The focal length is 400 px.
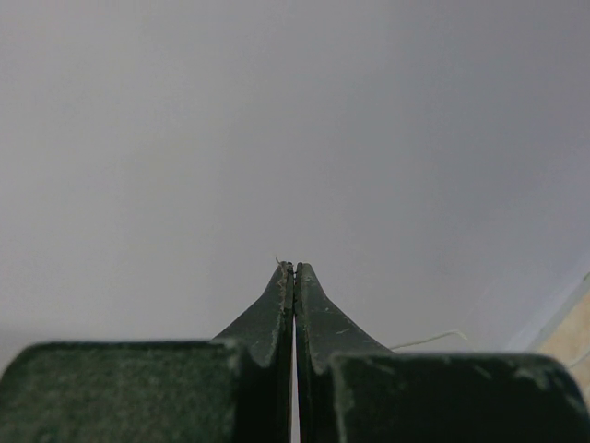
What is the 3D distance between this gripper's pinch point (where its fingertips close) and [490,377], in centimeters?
11.9

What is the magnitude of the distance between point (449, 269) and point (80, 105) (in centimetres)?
50.4

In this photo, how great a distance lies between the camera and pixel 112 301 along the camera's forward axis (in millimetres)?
514

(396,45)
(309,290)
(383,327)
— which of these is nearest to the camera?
(309,290)

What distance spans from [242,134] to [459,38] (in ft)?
0.907

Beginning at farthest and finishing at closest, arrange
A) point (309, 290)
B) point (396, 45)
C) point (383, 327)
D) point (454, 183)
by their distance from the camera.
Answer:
point (383, 327) > point (454, 183) > point (396, 45) > point (309, 290)

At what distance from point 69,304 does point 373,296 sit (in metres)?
0.401

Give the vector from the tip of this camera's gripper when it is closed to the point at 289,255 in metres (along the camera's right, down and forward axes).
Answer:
(-0.007, 0.024, 0.370)

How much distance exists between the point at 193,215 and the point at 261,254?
9.9 centimetres

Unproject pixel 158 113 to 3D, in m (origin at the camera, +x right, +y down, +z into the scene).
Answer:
(-0.156, -0.122, 0.453)

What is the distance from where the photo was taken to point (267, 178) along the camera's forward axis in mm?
488

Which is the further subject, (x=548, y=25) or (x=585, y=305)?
(x=585, y=305)

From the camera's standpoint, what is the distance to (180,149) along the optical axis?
46.7 centimetres

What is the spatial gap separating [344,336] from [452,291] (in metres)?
0.526

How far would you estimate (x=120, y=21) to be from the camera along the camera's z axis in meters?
0.422

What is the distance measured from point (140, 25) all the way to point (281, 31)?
5.98 inches

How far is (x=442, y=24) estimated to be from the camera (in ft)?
1.491

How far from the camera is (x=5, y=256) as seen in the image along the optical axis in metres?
0.481

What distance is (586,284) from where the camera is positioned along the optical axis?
538 mm

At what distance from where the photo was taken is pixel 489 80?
477 mm

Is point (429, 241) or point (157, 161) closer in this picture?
point (157, 161)

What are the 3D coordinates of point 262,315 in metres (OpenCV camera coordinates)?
(-0.008, 0.022, 0.095)

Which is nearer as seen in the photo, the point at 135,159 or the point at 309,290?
the point at 309,290

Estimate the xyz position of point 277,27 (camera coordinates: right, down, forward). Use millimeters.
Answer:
(-19, -215, 439)

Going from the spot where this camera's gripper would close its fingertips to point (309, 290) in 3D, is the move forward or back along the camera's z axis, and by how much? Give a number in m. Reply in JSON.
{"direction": "back", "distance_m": 0.035}

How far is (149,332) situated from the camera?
1.739 ft

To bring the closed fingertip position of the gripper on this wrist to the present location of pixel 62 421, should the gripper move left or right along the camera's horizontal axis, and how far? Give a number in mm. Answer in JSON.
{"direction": "left", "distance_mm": 18}
